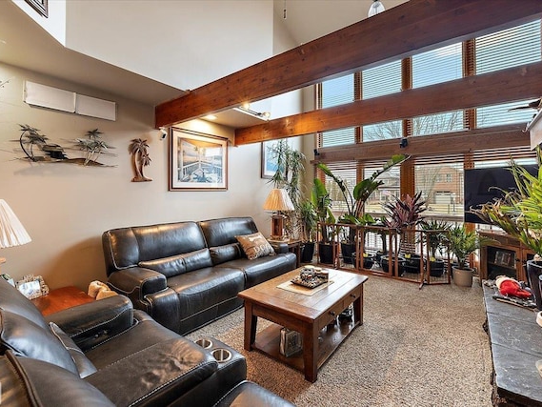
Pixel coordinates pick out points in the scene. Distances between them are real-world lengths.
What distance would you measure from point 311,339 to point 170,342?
1062 millimetres

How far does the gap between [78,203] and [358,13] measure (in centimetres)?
595

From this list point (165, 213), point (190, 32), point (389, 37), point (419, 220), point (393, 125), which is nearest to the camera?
point (389, 37)

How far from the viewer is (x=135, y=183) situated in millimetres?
3223

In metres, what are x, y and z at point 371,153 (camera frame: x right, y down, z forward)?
(2.07, -1.02, 5.35)

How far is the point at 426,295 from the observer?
3549 millimetres

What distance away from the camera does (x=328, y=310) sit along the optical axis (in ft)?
6.66

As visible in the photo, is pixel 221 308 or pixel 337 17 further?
pixel 337 17

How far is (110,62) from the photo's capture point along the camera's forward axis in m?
2.23

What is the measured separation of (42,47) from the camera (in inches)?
77.6

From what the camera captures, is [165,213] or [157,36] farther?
[165,213]

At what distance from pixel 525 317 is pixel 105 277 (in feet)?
12.0

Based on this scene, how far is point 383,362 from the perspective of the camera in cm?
213

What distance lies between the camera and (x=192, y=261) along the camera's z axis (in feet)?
10.2

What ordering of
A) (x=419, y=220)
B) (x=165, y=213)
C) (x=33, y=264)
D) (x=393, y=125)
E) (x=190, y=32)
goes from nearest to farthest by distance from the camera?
(x=33, y=264)
(x=190, y=32)
(x=165, y=213)
(x=419, y=220)
(x=393, y=125)

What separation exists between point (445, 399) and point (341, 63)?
2.44m

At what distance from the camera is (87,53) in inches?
82.3

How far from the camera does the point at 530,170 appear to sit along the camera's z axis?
11.1 feet

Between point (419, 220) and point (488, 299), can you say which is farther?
point (419, 220)

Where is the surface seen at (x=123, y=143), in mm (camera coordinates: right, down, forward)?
(-1803, -732, 3088)

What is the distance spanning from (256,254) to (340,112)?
2285 mm

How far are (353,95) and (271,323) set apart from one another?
5.20 metres

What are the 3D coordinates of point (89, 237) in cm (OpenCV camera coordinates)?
(-202, 38, 280)
